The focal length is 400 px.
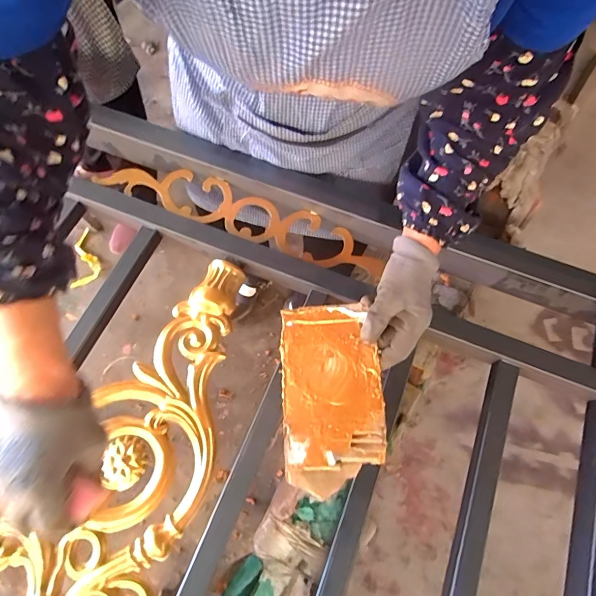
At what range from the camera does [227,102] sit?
0.458 metres

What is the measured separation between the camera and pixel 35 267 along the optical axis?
299mm

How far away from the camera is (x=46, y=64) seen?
271 millimetres

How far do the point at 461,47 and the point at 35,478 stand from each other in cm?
43.1

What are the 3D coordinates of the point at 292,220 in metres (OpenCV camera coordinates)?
(-0.008, -0.113, 0.576)

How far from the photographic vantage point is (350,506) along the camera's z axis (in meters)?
0.431

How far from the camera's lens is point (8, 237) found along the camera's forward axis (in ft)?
0.957

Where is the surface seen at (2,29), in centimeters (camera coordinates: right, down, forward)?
(-17.5, -15.9, 23.4)

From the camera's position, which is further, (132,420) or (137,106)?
(137,106)

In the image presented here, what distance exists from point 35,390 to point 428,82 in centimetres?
38.7

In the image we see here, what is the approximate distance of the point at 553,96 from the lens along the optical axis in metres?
0.382

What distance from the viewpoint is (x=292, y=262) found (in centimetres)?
98.3

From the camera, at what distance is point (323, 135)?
18.15 inches

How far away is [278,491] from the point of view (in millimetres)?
468

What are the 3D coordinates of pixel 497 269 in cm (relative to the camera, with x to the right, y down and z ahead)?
(27.9, -4.0, 55.2)

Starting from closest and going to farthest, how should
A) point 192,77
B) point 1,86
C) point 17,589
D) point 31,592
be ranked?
point 1,86
point 31,592
point 192,77
point 17,589

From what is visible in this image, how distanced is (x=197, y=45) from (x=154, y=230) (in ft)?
1.015

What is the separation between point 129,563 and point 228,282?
1.066ft

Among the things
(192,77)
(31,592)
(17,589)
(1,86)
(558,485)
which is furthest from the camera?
(558,485)

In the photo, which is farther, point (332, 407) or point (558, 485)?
point (558, 485)

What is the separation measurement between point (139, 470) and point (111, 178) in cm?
40.7

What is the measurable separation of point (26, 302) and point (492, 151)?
456 millimetres

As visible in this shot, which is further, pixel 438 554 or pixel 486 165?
pixel 438 554
